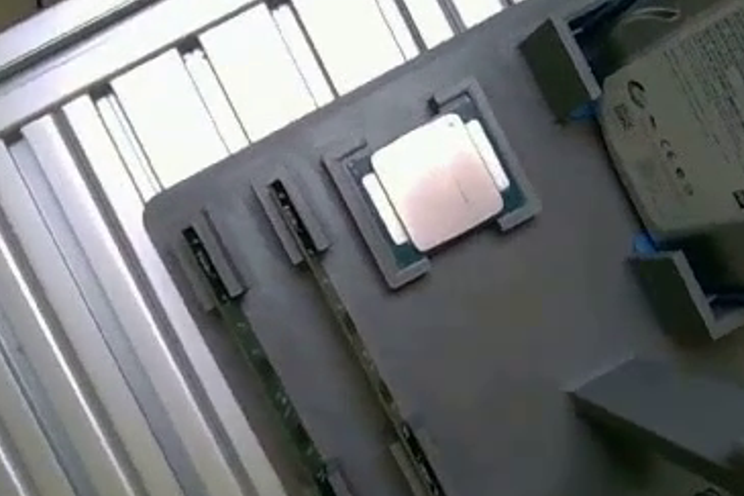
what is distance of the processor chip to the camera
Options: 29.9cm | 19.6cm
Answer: 29.9cm
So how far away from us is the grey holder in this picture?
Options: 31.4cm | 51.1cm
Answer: 31.4cm
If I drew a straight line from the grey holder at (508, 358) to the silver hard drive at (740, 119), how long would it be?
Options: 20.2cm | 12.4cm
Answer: 12.4cm
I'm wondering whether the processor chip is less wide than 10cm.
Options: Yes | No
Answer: Yes
